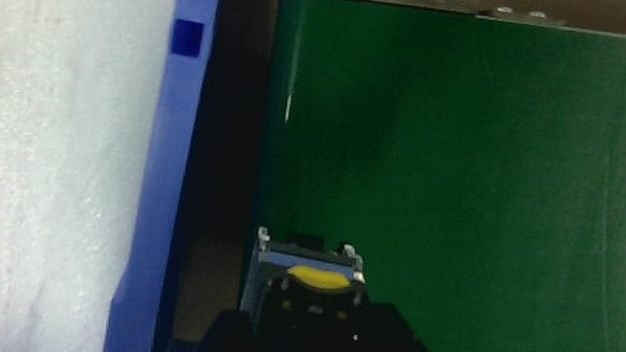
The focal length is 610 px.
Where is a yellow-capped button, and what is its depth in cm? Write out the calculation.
Location: (326, 279)
Endpoints: (287, 272), (349, 285)
Size in pixels = √((349 - 287)² + (285 - 272)²) = 63 px
Actual size ≈ 1.7 cm
Distance from the camera = focal length · actual size / size in pixels = 610 · 1.7 / 63 = 16.5 cm
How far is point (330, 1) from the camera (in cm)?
24.4
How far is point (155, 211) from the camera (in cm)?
18.5
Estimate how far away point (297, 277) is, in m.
0.159
